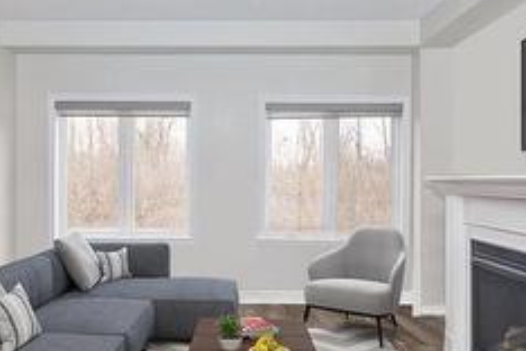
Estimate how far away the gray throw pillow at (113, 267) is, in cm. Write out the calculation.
Endpoints: (111, 250), (115, 280)
Actual span ≈ 24.9 cm
Span in pixels = √((115 - 111)² + (280 - 250)²) = 30 px
Focal length ≈ 550 px
Depth = focal length × actual span / span in pixels = 550 × 24.9 / 30 = 456.5 cm
